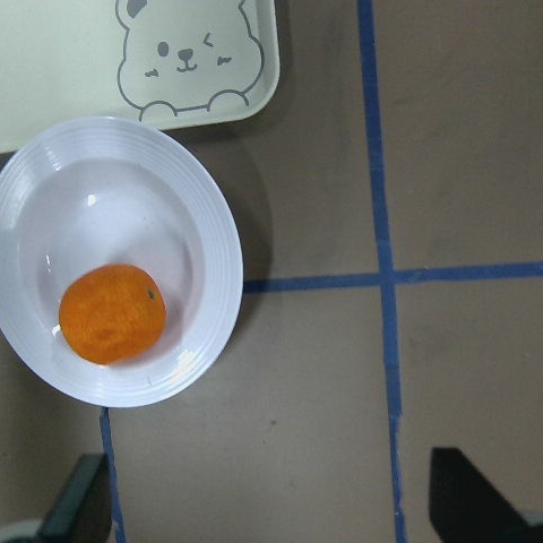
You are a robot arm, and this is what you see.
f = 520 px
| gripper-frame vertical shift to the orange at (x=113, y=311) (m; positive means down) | -0.011 |
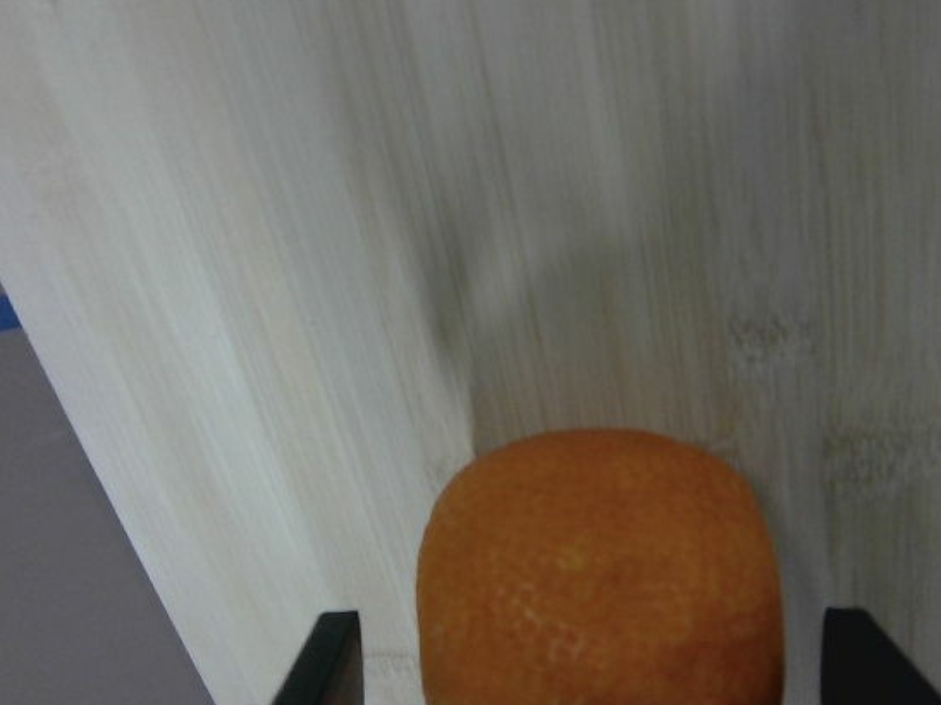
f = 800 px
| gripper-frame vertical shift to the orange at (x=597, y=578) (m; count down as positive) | -0.021 |
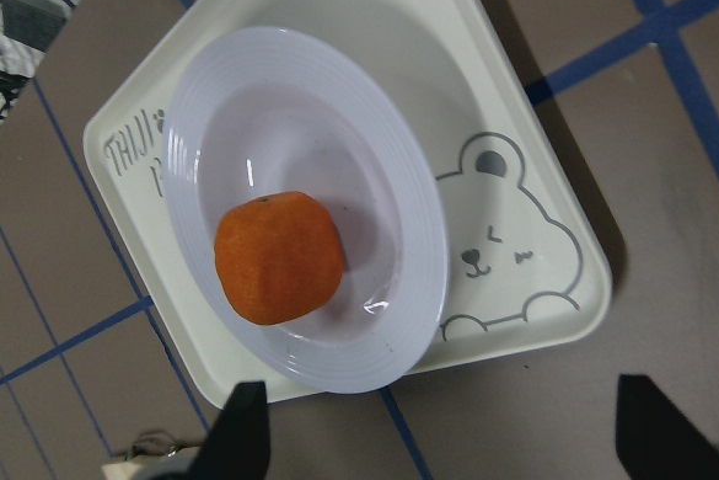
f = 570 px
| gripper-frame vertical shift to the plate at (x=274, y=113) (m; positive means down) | -0.083 |
